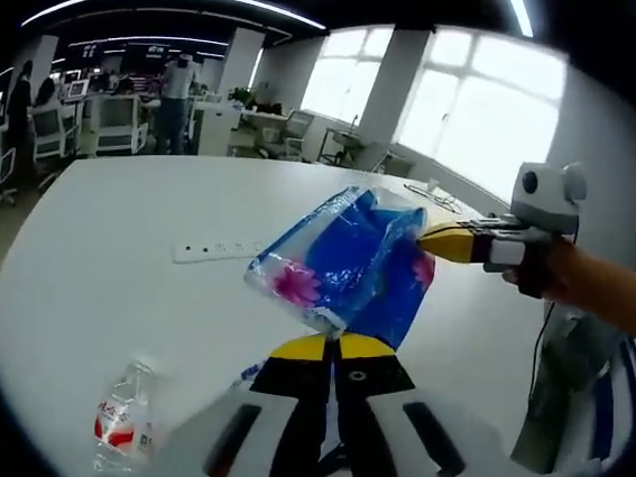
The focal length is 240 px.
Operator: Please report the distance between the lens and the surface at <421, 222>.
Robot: ~19.4 cm
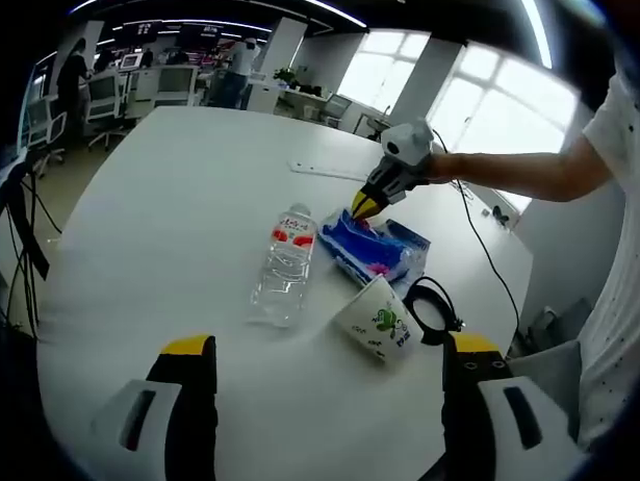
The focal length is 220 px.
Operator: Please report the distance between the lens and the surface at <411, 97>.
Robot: ~247.9 cm
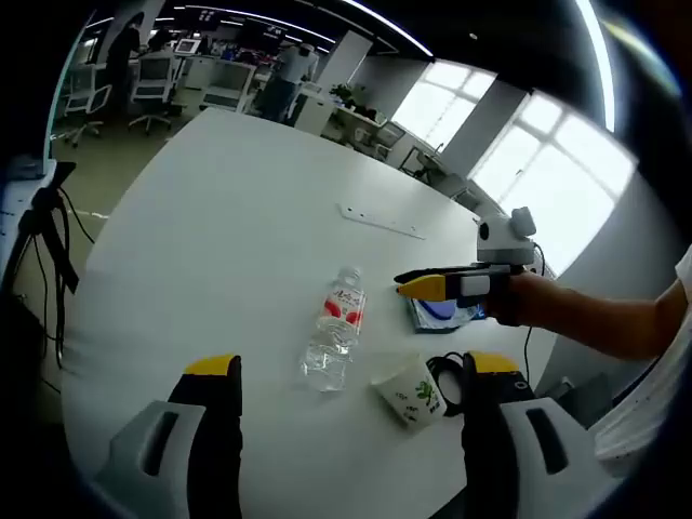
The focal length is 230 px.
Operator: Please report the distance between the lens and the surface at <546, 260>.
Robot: ~177.2 cm
